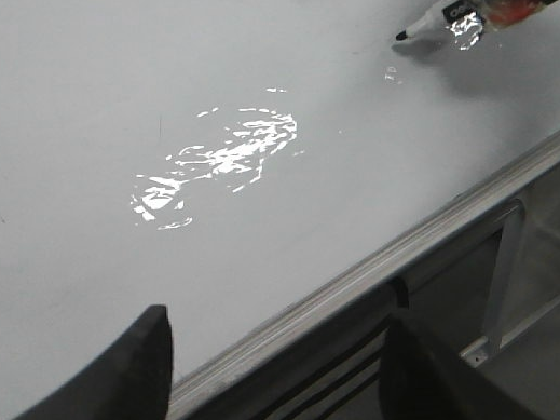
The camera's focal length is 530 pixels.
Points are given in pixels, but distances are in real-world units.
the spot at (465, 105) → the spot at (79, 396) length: 321 millimetres
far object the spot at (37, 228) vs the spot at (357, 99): the spot at (357, 99)
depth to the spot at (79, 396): 77 millimetres
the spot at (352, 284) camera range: 324 millimetres
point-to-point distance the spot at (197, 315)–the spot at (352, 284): 94 millimetres
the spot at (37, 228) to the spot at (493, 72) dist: 291 millimetres
